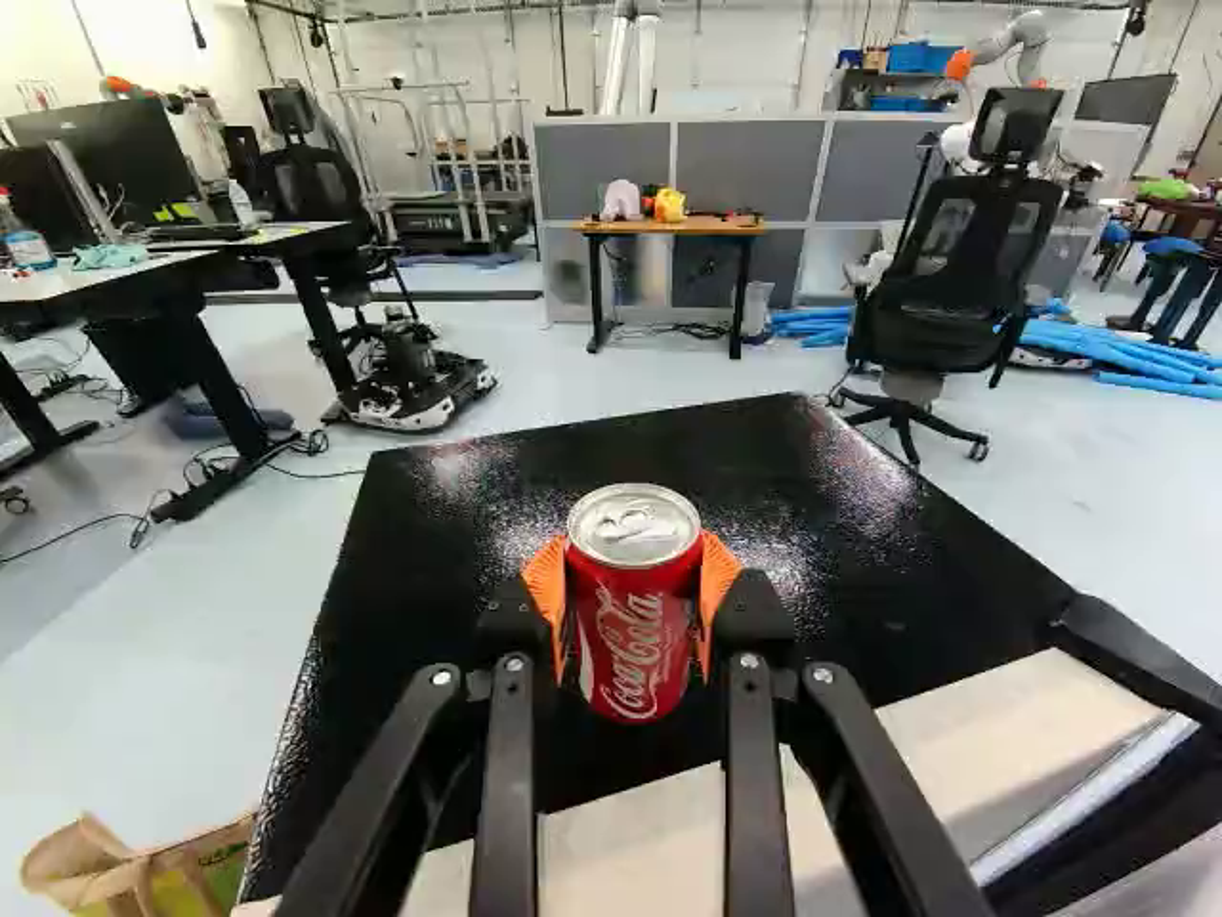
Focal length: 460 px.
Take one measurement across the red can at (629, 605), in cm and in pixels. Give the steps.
Real size ≈ 11.3 cm
Edges: (623, 720), (637, 484)
Size in pixels = √((637 - 623)² + (720 - 484)²) = 236 px
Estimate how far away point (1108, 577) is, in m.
1.326
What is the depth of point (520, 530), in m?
0.343
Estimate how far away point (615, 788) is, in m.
0.206
